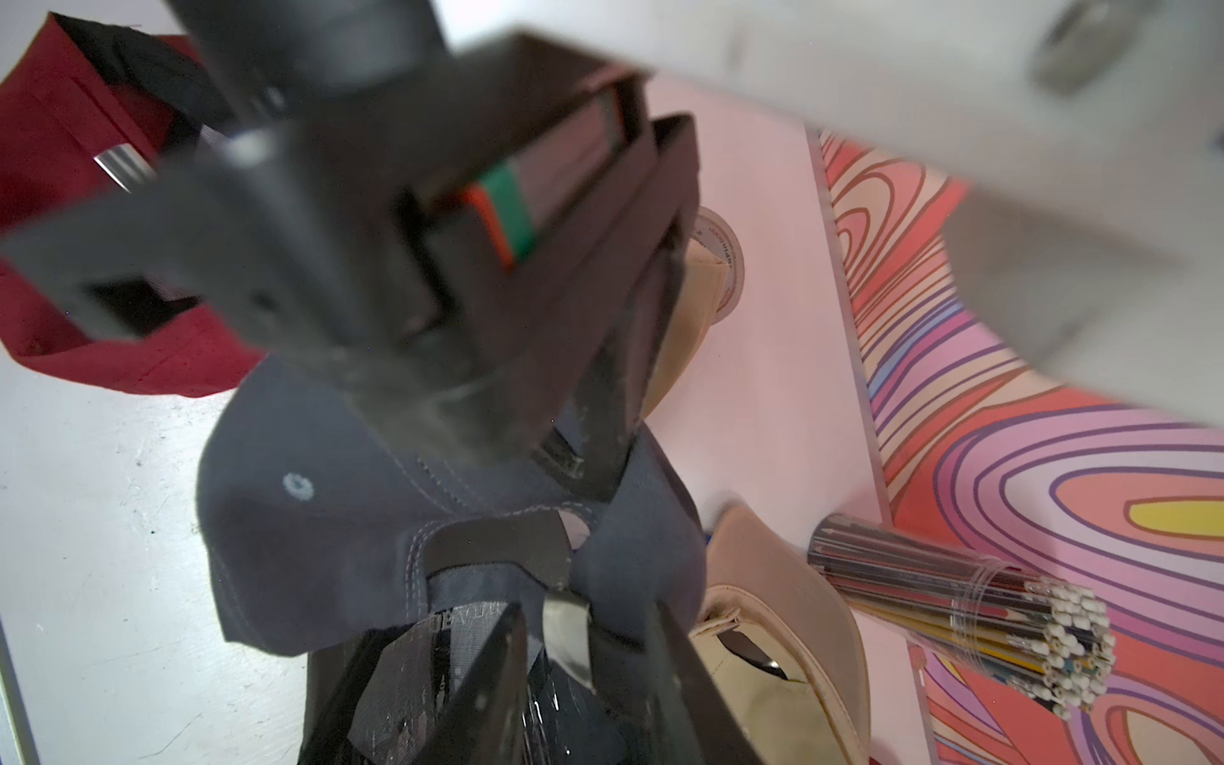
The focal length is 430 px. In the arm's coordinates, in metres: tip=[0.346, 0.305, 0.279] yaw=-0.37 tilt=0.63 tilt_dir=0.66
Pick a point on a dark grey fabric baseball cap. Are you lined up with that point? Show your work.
Dark grey fabric baseball cap: pixel (325, 514)
Where the gripper would land if lowered vertically: (475, 470)
Offset right in the picture: about -0.064 m
Offset up in the picture: about 0.014 m (measured parallel to the ground, though from here the point appears below the landing spot)
Picture right, in the arm's axes = (cos(yaw), sin(yaw)) = (cos(-0.37), sin(-0.37)) = (0.932, -0.362)
Picture up, in the arm's axes = (-sin(yaw), cos(yaw)) = (0.362, 0.932)
Move = offset right * picture right + offset up * picture up = -0.064 * (0.932, -0.362) + 0.014 * (0.362, 0.932) = (-0.055, 0.036) m
Goal = tip + move = (0.346, 0.305) + (-0.055, 0.036) = (0.291, 0.341) m
Length of the move = sqrt((-0.055)^2 + 0.036^2) = 0.066 m
Lined up (within 0.02 m)? 0.066 >= 0.02, so no
